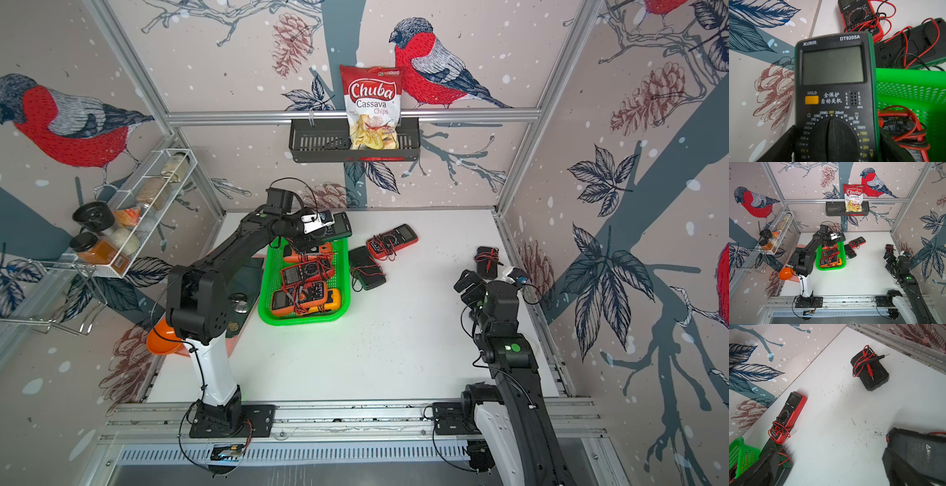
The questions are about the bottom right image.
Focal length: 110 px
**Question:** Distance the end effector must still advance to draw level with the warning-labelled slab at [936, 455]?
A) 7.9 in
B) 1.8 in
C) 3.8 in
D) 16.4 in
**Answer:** B

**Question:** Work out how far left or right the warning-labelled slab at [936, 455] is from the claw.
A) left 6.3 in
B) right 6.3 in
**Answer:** B

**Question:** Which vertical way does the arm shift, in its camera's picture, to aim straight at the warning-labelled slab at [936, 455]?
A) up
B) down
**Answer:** B

